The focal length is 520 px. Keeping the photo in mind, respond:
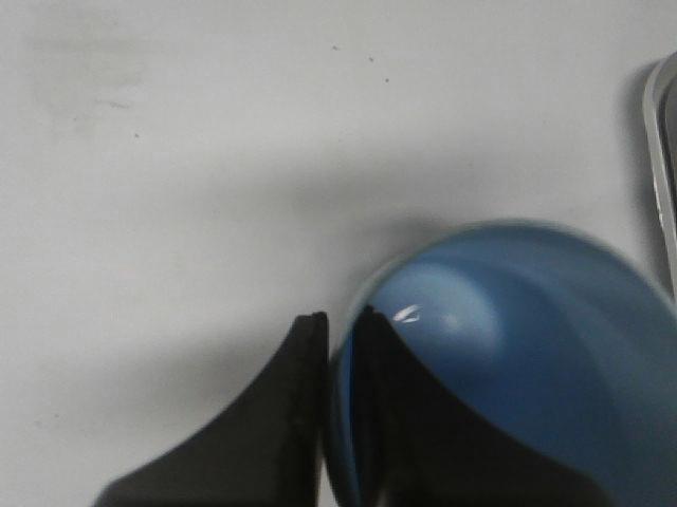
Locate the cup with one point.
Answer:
(508, 359)

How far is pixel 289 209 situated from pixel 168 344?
62 millimetres

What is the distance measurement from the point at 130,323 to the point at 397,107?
119mm

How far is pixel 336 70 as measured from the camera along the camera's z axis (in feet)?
0.602

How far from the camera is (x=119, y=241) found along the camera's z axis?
17.6 centimetres

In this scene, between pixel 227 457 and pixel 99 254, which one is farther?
pixel 99 254

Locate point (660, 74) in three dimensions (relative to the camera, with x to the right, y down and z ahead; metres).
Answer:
(0.107, -0.052, 0.175)

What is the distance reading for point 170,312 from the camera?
177mm

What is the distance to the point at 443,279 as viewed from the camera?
179 millimetres

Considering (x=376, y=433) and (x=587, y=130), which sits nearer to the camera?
(x=376, y=433)

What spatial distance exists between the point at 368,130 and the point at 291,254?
2.03 inches

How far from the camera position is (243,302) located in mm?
180

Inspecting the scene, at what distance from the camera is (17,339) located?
17.3 centimetres

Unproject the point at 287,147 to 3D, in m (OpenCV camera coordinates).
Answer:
(-0.018, -0.029, 0.182)

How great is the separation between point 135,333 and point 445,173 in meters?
0.121

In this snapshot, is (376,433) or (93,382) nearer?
(376,433)

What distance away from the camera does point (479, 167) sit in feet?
0.615

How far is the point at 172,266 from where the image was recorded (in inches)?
6.99
